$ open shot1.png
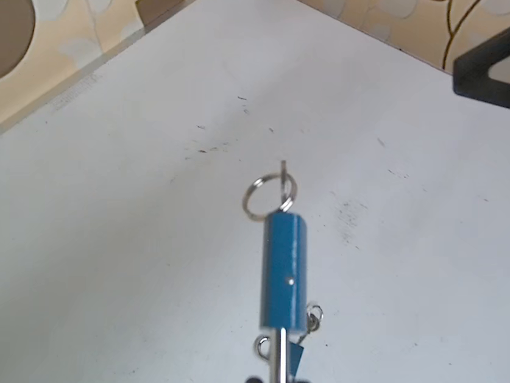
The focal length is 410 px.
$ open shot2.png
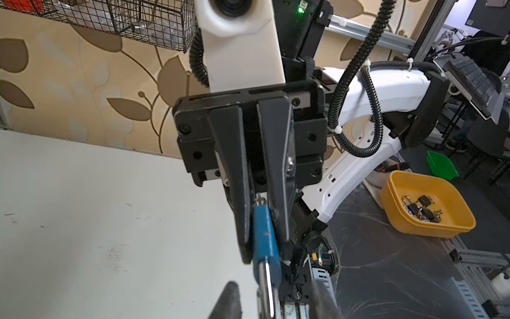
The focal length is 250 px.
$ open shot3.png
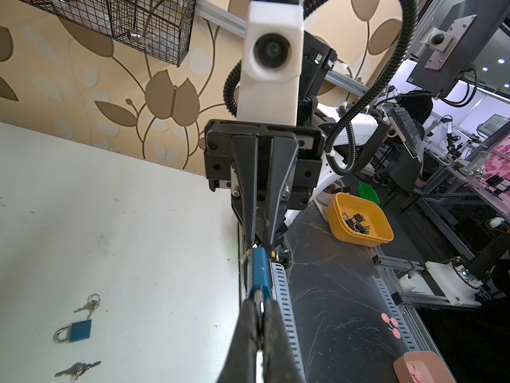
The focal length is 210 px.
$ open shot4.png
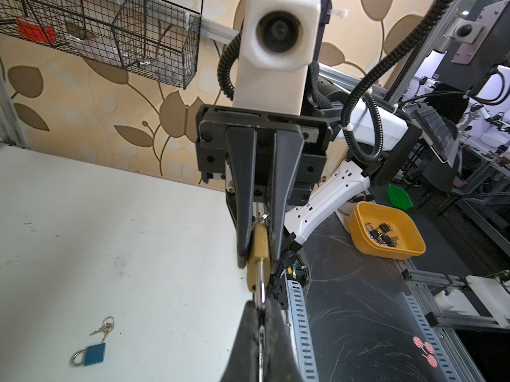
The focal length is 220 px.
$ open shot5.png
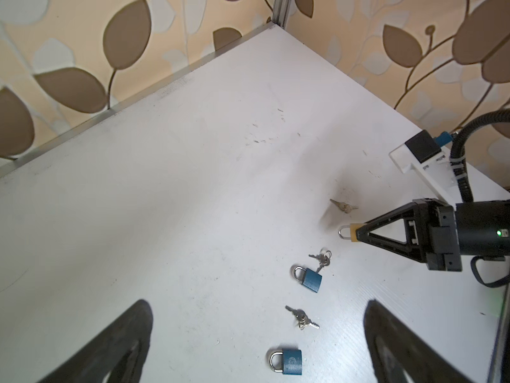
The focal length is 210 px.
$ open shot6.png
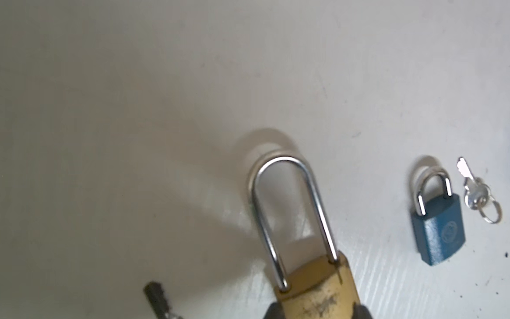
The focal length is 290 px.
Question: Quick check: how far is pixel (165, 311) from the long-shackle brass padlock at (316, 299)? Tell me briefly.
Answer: The estimated distance from the long-shackle brass padlock at (316, 299) to pixel (165, 311) is 5.2 centimeters.

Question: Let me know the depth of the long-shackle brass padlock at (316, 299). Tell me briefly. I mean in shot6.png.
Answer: Looking through the camera, the long-shackle brass padlock at (316, 299) is about 10.8 centimeters away.

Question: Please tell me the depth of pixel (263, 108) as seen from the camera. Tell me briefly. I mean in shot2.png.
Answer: The depth of pixel (263, 108) is 14.2 centimeters.

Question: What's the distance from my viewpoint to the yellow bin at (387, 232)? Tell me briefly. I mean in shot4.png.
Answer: The yellow bin at (387, 232) lies at roughly 76.0 centimeters from the camera.

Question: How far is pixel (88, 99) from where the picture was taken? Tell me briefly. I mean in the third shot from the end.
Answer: The depth of pixel (88, 99) is 62.3 centimeters.

